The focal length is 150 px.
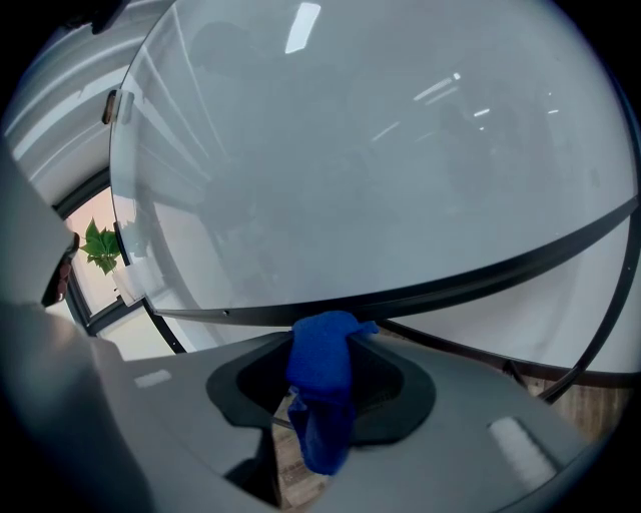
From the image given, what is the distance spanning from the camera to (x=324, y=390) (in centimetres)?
7.1

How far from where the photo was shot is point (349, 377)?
3.10 inches

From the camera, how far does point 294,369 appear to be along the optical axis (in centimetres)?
7.8

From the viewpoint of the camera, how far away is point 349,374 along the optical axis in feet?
0.261

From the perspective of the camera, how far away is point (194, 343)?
55.2 cm

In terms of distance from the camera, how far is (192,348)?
0.549 m

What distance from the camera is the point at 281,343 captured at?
0.262 feet

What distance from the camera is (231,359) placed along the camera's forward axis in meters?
0.057

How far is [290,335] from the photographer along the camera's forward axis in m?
0.092
